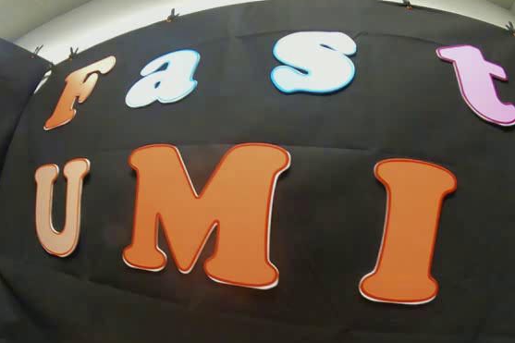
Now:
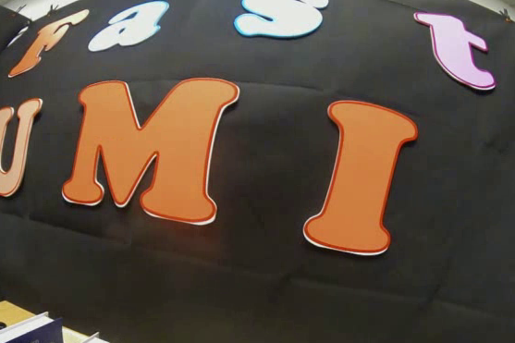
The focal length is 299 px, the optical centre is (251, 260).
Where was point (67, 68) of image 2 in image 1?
[106, 125]
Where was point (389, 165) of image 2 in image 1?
[434, 219]
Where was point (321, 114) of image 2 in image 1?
[368, 174]
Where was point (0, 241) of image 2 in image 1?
[57, 297]
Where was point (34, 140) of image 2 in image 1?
[86, 202]
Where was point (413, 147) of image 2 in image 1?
[454, 197]
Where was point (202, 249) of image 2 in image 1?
[265, 308]
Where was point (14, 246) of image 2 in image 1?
[73, 303]
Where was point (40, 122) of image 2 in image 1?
[89, 183]
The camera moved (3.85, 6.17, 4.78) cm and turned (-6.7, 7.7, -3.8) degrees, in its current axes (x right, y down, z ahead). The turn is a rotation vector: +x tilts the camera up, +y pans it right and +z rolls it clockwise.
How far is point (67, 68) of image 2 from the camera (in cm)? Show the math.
In image 1: (106, 125)
Lens distortion: too large to triangulate
Depth ≈ 48.3 cm
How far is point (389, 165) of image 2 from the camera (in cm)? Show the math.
In image 1: (434, 219)
Lens distortion: too large to triangulate
Depth ≈ 45.1 cm
